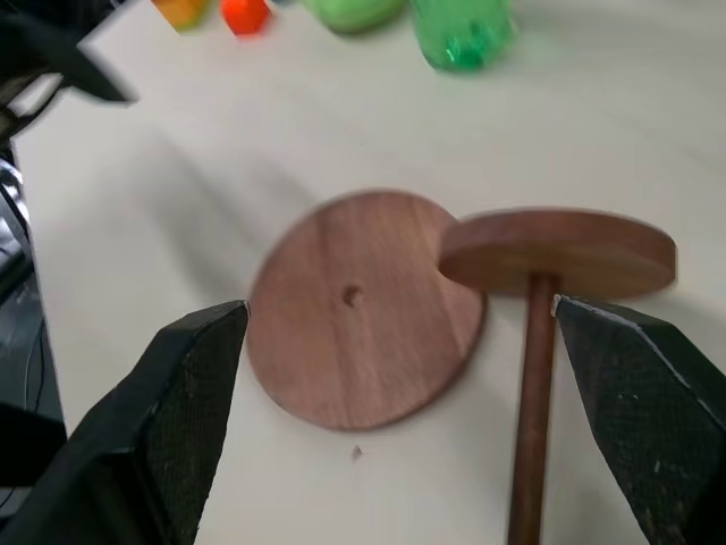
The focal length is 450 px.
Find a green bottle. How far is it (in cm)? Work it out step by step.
Position in the image: (462, 34)
Edge pixels: (416, 35), (512, 35)
Apparent span = 512 - 416 = 96 px
Physical span: about 6.7 cm
Distance = focal length * physical span / apparent span = 450 * 6.7 / 96 = 31.4 cm
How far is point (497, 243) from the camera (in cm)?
16.0
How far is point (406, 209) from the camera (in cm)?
26.5
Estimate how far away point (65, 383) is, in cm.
32.0
